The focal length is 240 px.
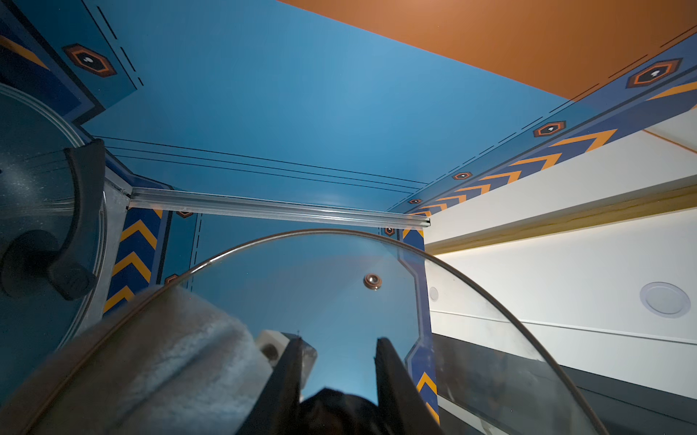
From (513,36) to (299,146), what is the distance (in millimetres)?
351

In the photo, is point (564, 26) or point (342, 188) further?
point (342, 188)

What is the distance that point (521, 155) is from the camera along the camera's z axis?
1.693 ft

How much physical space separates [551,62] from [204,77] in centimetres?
44.1

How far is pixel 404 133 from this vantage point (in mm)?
443

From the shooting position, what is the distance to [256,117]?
399mm

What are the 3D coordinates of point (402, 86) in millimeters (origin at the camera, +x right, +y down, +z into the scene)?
(85, -164, 336)

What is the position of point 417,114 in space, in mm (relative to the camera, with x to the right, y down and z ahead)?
(123, -150, 391)

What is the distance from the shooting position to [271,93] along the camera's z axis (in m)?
0.35

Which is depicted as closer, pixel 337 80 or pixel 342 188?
pixel 337 80

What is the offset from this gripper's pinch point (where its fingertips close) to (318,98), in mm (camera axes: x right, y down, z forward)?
(-33, -209, 261)

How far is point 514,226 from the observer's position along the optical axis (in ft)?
6.04

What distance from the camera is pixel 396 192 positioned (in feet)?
2.37

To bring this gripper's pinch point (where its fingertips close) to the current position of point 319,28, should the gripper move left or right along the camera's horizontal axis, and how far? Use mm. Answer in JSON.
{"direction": "left", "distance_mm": 23}

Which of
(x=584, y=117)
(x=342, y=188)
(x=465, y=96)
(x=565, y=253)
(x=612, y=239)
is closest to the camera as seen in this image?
(x=465, y=96)

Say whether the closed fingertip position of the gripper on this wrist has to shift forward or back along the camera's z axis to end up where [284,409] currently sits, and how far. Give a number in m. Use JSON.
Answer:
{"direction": "back", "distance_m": 0.027}

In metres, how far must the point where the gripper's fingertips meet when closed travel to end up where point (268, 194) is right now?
0.68

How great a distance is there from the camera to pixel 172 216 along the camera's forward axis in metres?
0.70

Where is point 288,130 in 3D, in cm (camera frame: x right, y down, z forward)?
(-9.3, -13.8, 43.3)

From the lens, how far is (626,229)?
126.6cm

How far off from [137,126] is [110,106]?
0.05 meters

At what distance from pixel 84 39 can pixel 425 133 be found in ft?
1.56

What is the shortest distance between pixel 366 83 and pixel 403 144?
0.18 metres

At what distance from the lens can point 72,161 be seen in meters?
0.20

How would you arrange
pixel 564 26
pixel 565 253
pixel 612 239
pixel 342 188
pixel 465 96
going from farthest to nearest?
pixel 565 253 > pixel 612 239 > pixel 342 188 > pixel 465 96 > pixel 564 26

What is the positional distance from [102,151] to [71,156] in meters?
0.04
